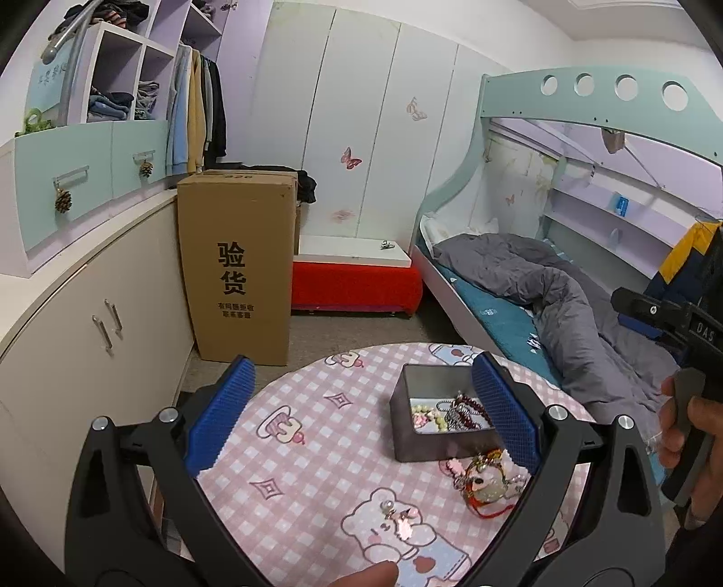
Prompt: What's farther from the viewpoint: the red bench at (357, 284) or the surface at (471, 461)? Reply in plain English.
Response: The red bench at (357, 284).

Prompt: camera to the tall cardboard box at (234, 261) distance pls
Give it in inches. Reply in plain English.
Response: 37 inches, roughly.

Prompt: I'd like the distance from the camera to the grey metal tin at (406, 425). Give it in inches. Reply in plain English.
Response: The depth is 10 inches.

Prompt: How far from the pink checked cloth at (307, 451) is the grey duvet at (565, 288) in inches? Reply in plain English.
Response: My estimate is 46 inches.

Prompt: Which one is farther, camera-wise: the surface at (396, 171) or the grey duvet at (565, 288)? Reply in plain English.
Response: The more distant is the surface at (396, 171).

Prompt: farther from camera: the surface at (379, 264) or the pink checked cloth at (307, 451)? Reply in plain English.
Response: The surface at (379, 264), by depth.

